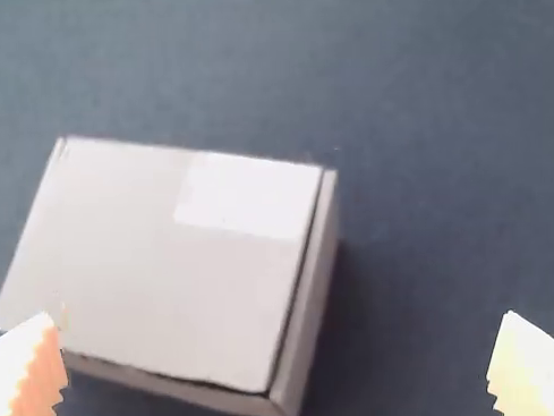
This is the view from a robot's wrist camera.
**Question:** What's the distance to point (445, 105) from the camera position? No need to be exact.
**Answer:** Approximately 0.46 meters.

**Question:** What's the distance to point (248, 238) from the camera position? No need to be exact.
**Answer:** Approximately 0.33 meters.

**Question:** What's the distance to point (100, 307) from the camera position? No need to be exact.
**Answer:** Approximately 0.32 meters.

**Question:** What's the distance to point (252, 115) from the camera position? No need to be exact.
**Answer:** Approximately 0.47 meters.

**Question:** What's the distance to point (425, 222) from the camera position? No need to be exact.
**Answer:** Approximately 0.42 meters.

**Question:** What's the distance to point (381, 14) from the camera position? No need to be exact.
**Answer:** Approximately 0.51 meters.

